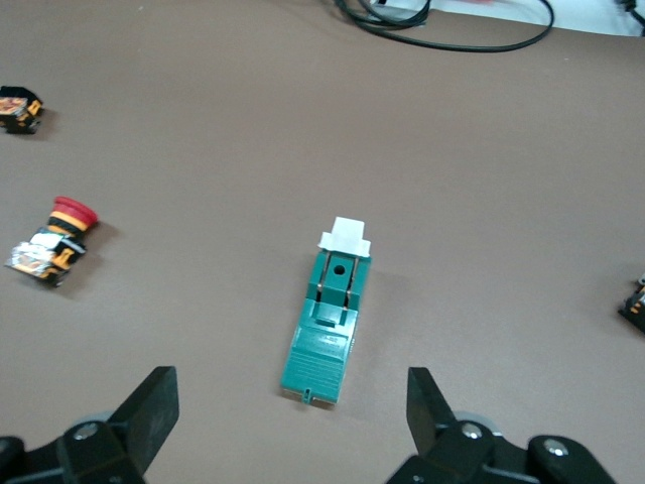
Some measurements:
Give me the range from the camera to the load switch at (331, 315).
29.7 cm
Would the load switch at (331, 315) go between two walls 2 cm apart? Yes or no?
no
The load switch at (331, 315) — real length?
13.9 cm
